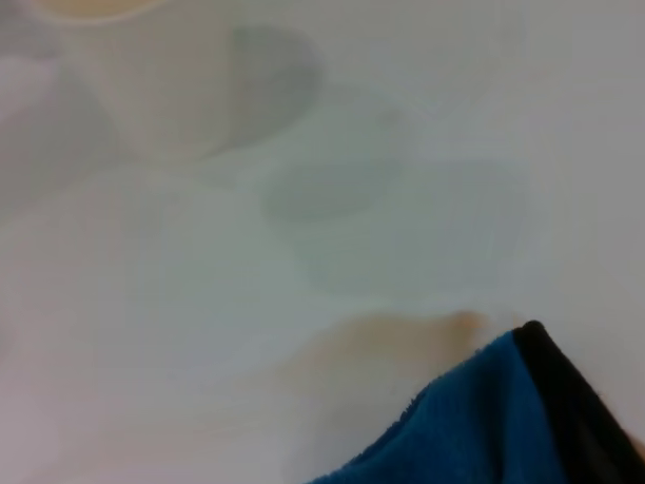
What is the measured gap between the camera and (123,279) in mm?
240

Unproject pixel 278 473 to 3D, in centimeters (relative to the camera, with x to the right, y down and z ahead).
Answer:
(-1.4, 7.2, 20.0)

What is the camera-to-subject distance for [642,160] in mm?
248

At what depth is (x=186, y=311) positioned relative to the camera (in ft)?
0.77

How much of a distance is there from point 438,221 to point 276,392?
0.09 metres

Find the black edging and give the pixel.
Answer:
(565,395)

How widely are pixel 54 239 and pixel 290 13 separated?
0.15 meters

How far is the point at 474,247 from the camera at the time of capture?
23.7cm

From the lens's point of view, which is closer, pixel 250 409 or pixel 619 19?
pixel 250 409

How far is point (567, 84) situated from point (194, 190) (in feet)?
0.54

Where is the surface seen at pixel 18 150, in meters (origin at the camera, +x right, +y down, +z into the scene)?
(-0.127, -0.038, 0.272)

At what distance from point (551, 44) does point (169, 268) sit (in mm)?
194

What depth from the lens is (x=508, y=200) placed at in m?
0.25

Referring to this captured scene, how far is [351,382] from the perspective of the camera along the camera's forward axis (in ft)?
0.70

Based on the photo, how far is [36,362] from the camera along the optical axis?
227mm

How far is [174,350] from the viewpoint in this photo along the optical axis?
226mm
